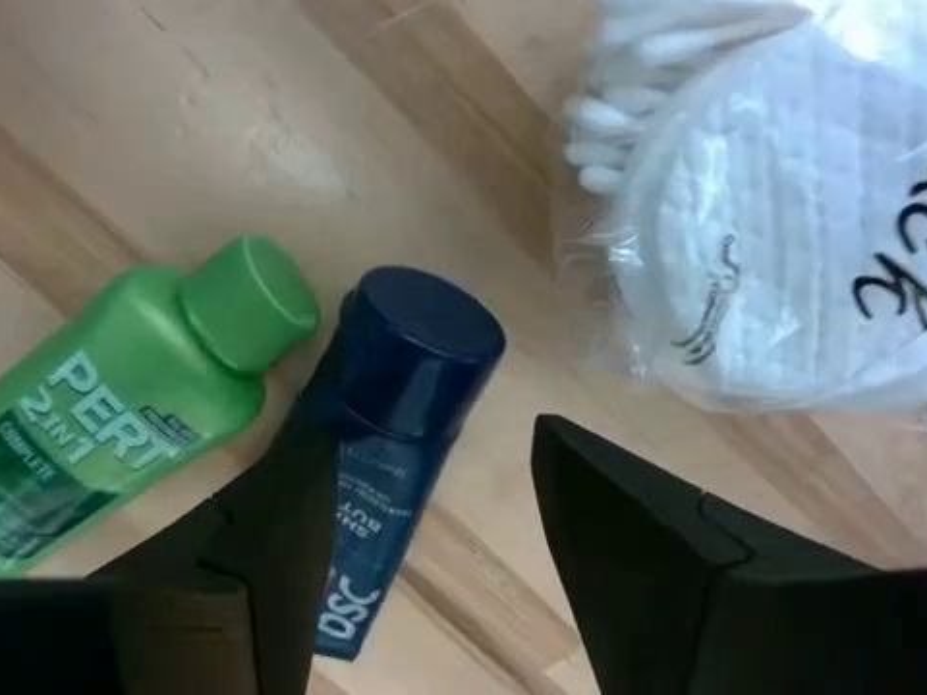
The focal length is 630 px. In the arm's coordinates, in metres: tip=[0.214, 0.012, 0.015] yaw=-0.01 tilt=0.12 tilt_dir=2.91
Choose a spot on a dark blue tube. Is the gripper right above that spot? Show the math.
Dark blue tube: pixel (402, 358)
Going straight down, the gripper lands at: (449, 446)
Gap right in the picture ~ -0.008 m
Gap up in the picture ~ 0.017 m
Picture right, in the arm's axes = (cos(yaw), sin(yaw)) = (cos(-0.01), sin(-0.01)) = (1.000, -0.010)
Picture up, in the arm's axes = (-sin(yaw), cos(yaw)) = (0.010, 1.000)
Move = gap right * picture right + gap up * picture up = -0.008 * (1.000, -0.010) + 0.017 * (0.010, 1.000) = (-0.008, 0.017) m
Goal = tip + move = (0.214, 0.012) + (-0.008, 0.017) = (0.206, 0.029) m
Length of the move = sqrt((-0.008)**2 + 0.017**2) = 0.019 m
Lined up (within 0.02 m)? 0.019 < 0.02, so yes
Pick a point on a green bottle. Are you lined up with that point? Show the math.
Green bottle: pixel (64, 454)
Going straight down, the gripper lands at: (449, 446)
Gap right in the picture ~ -0.070 m
Gap up in the picture ~ -0.005 m
Picture right, in the arm's axes = (cos(yaw), sin(yaw)) = (cos(-0.01), sin(-0.01)) = (1.000, -0.010)
Picture up, in the arm's axes = (-sin(yaw), cos(yaw)) = (0.010, 1.000)
Move = gap right * picture right + gap up * picture up = -0.070 * (1.000, -0.010) + (-0.005) * (0.010, 1.000) = (-0.070, -0.004) m
Goal = tip + move = (0.214, 0.012) + (-0.070, -0.004) = (0.144, 0.008) m
Length of the move = sqrt((-0.070)**2 + (-0.004)**2) = 0.070 m
Lined up (within 0.02 m)? 0.070 >= 0.02, so no
